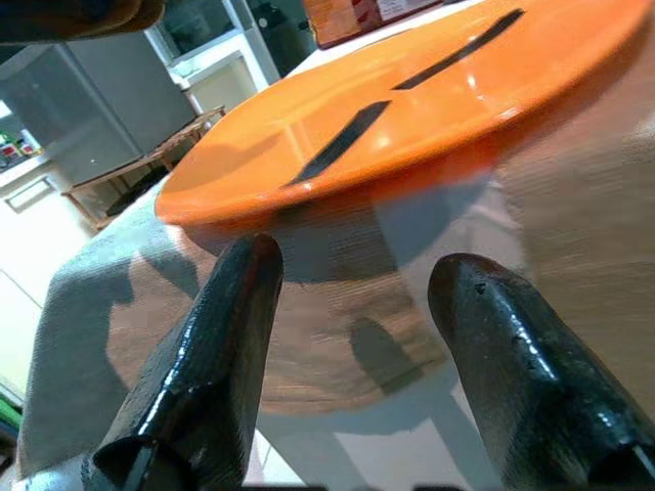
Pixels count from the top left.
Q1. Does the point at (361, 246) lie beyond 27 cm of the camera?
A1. No

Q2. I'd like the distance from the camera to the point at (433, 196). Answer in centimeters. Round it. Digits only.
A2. 12

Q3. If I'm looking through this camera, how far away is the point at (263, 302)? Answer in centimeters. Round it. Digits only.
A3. 8

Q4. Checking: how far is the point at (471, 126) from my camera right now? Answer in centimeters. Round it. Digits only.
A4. 11

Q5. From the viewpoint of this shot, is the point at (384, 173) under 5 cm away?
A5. No

